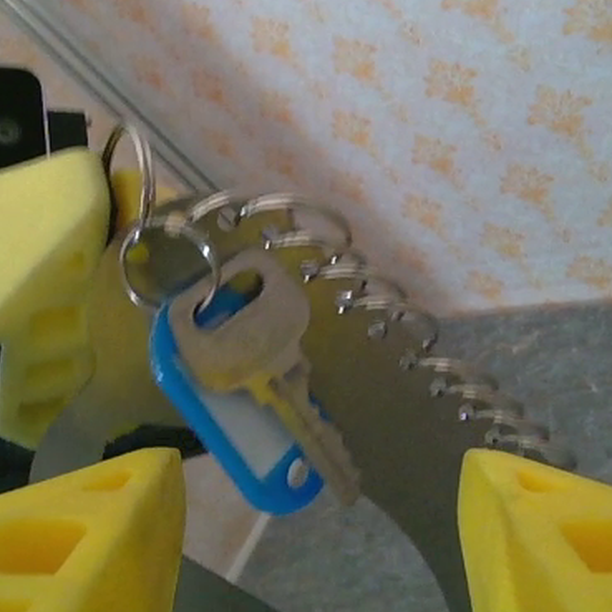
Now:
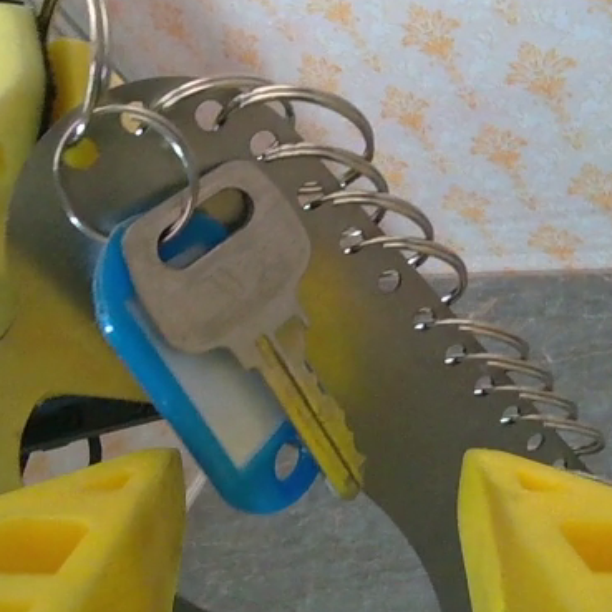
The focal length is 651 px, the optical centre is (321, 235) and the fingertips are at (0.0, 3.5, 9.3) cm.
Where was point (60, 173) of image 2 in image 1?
[124, 267]
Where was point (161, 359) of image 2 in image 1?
[198, 398]
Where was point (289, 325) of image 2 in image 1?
[294, 370]
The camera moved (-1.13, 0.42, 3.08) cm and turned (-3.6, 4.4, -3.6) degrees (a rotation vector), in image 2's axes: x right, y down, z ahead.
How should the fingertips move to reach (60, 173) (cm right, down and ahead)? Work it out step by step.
Match in image 1: (124, 267)
Lens distortion: small
Corrected for the turn = (124, 267) rotated by (3.6, -4.4, 3.6) degrees = (68, 212)
Disparity in y = 212 - 173 = 39 px
Pixels from centre = 212 - 235 = -23 px
Depth = (focal length * move down - pixels from centre * move ahead) / disparity = (651 * 0.42 - (-23) * 3.08) / 39 = (273.42 - (-70.84)) / 39 = 344.26 / 39 = 8.8 cm
Right of the camera = (x - centre x) * depth / focal length = (60 - 321) * 8.8 / 651 = -3.5 cm
Down from the camera = (y - centre y) * depth / focal length = (173 - 235) * 8.8 / 651 = -0.8 cm
From the fingertips = (right, down, depth) - fingertips = (-3.5, -0.8, 8.8) - (0.0, 3.5, 9.3) = (-3.5, -4.3, -0.5) cm
If I closed now, would that point be between the fingertips? no
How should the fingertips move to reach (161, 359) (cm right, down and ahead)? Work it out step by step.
Match in image 1: (198, 398)
Lens distortion: small, but the point shifts too little to triangulate reliably
Depth ~ 8.2 cm
Right of the camera = (x - centre x) * depth / focal length = (161 - 321) * 8.2 / 651 = -2.0 cm
Down from the camera = (y - centre y) * depth / focal length = (359 - 235) * 8.2 / 651 = 1.6 cm
From the fingertips = (right, down, depth) - fingertips = (-2.0, 1.6, 8.2) - (0.0, 3.5, 9.3) = (-2.0, -1.9, -1.1) cm
If I closed now, would that point be between the fingertips? no
